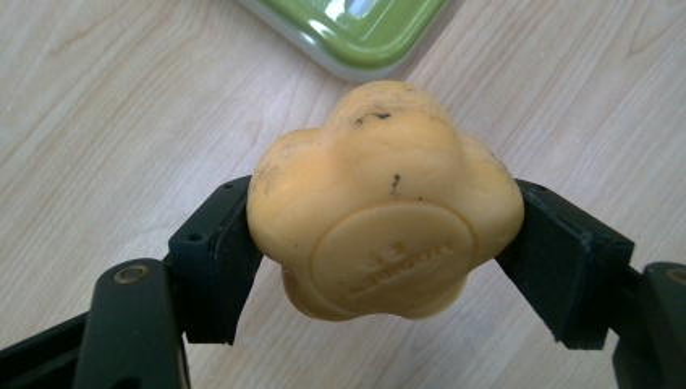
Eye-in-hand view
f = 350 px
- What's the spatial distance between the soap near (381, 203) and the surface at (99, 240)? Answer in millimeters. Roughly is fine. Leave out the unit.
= 165
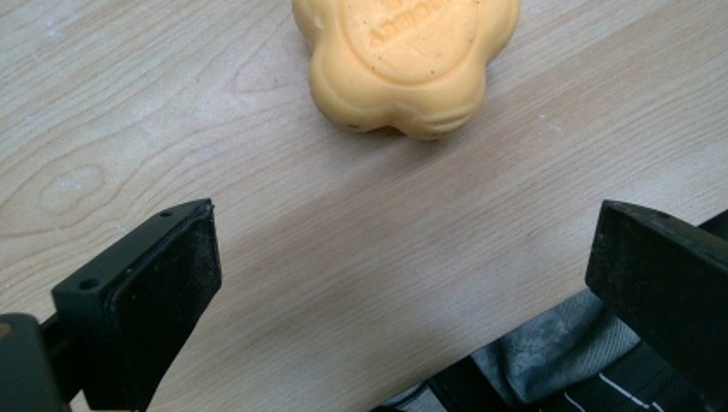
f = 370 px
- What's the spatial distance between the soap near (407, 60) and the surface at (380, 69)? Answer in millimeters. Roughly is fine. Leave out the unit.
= 8
